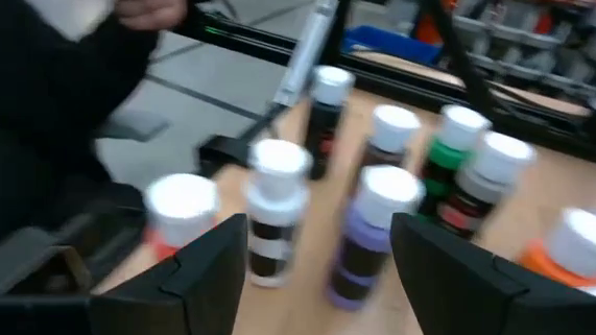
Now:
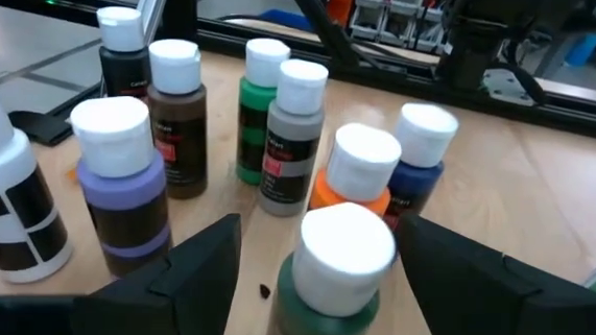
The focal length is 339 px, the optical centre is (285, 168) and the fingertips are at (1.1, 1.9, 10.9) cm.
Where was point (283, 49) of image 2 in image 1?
[480, 121]
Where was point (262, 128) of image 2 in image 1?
[445, 183]
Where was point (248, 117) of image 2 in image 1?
[433, 171]
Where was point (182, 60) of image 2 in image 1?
[405, 128]
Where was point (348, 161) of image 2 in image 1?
[584, 244]
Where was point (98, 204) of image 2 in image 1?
[362, 244]
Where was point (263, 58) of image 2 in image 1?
[461, 127]
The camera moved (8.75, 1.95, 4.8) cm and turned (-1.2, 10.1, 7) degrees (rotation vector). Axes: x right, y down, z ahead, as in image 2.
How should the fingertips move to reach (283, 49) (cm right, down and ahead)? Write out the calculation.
Same point in image 1: (480, 121)
Lens distortion: small
Corrected for the turn = (480, 121) rotated by (1.2, -10.1, -7) degrees = (401, 99)
Shift in x = 401 - 283 = 118 px
Pixels from centre = 401 - 285 = 116 px
Depth = (focal length * move right - pixels from centre * move ahead) / shift = (339 * 8.75 - 116 * 4.8) / 118 = (2966.25 - 556.8) / 118 = 2409.45 / 118 = 20.4 cm
Right of the camera = (x - centre x) * depth / focal length = (283 - 285) * 20.4 / 339 = -0.1 cm
Down from the camera = (y - centre y) * depth / focal length = (49 - 168) * 20.4 / 339 = -7.2 cm
Offset = (right, down, depth) - fingertips = (-0.1, -7.2, 20.4) - (1.1, 1.9, 10.9) = (-1.2, -9.1, 9.5) cm
Between the fingers? no
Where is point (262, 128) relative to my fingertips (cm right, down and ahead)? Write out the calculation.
Same point in image 1: (445, 183)
Lens distortion: small
Corrected for the turn = (445, 183) rotated by (1.2, -10.1, -7) degrees = (377, 160)
Shift in x = 377 - 262 = 115 px
Pixels from centre = 377 - 285 = 92 px
Depth = (focal length * move right - pixels from centre * move ahead) / shift = (339 * 8.75 - 92 * 4.8) / 115 = (2966.25 - 441.6) / 115 = 2524.65 / 115 = 22.0 cm
Right of the camera = (x - centre x) * depth / focal length = (262 - 285) * 22.0 / 339 = -1.5 cm
Down from the camera = (y - centre y) * depth / focal length = (128 - 168) * 22.0 / 339 = -2.6 cm
Offset = (right, down, depth) - fingertips = (-1.5, -2.6, 22.0) - (1.1, 1.9, 10.9) = (-2.6, -4.5, 11.1) cm
Between the fingers? no
